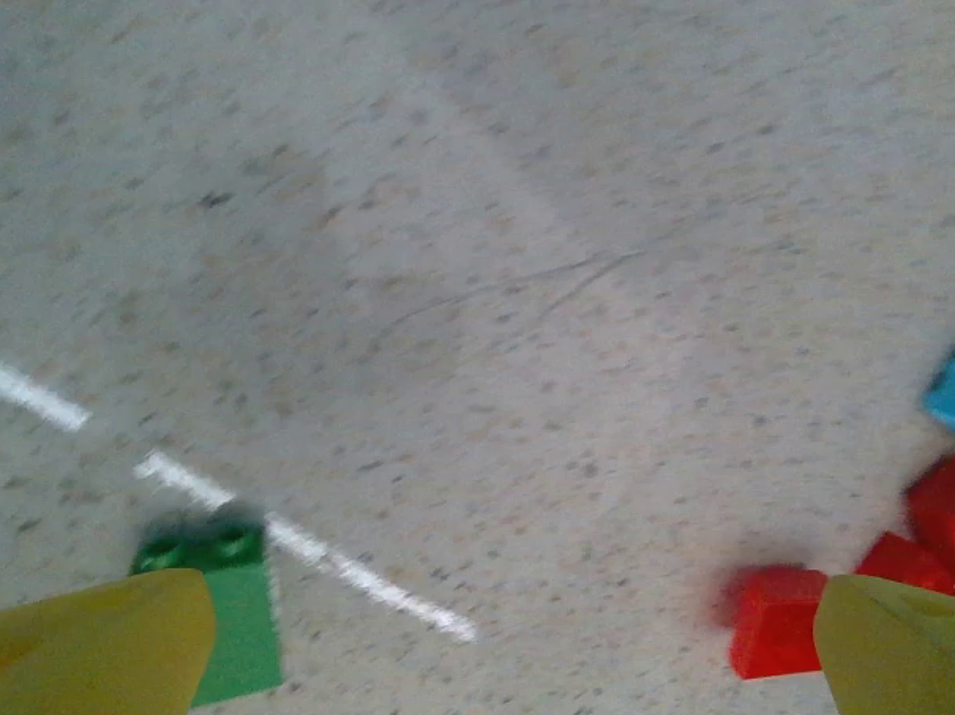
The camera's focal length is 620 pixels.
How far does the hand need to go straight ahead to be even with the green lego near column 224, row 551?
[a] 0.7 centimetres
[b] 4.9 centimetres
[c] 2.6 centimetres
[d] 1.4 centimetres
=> [b] 4.9 centimetres
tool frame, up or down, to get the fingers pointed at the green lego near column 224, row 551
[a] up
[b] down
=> [b] down
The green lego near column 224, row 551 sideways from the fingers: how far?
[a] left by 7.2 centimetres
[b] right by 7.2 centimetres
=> [a] left by 7.2 centimetres
